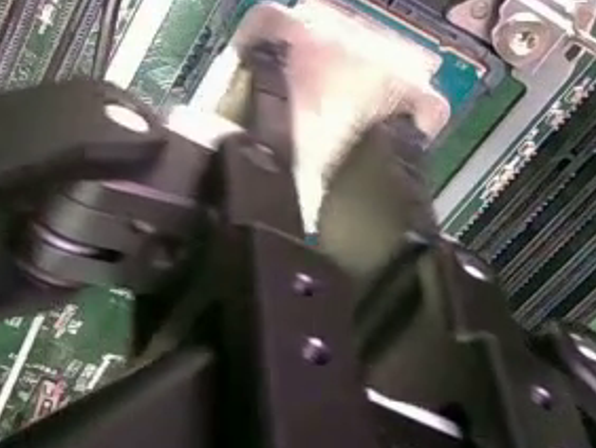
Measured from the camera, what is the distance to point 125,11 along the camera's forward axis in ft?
0.490

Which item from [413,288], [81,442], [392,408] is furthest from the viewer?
[413,288]

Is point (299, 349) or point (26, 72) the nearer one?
point (299, 349)

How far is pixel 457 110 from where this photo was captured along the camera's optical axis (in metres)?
0.159

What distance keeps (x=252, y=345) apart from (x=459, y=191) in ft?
0.339

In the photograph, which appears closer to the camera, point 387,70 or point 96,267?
point 96,267

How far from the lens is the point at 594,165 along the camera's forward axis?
6.69 inches

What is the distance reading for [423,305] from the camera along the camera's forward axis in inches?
4.46

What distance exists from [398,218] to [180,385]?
2.28 inches

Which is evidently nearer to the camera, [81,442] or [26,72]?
[81,442]

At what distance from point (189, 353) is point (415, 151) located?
0.073 meters

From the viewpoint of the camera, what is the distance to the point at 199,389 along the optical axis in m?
0.079

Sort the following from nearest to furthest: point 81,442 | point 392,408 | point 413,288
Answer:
point 81,442 → point 392,408 → point 413,288

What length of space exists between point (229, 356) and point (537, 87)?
10.0 cm

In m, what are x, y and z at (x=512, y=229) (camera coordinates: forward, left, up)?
(0.179, -0.045, -0.001)

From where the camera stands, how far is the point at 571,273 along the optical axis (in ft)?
0.613

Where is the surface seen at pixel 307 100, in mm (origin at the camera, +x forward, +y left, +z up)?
(154, -2, 23)

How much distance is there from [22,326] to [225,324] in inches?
5.09

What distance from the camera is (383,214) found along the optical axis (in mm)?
130

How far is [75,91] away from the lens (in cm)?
10.6

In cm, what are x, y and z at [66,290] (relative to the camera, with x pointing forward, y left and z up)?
(10.6, 2.9, -0.8)

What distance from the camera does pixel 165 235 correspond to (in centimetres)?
10.5
